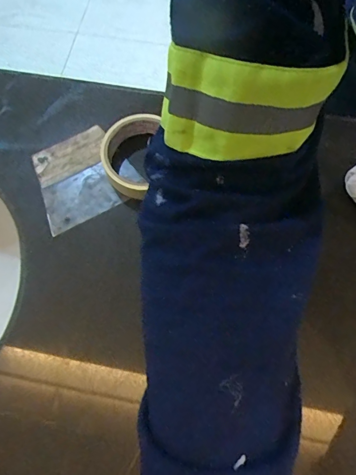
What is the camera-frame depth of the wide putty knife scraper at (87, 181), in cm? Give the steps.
Edges: (48, 226), (145, 178)
True span across the line of sight ≈ 11.7 cm
Apparent span = √((145 − 48)² + (226 − 178)²) = 108 px
Focal length ≈ 350 px
Depth = focal length × true span / apparent span = 350 × 11.7 / 108 = 37.9 cm
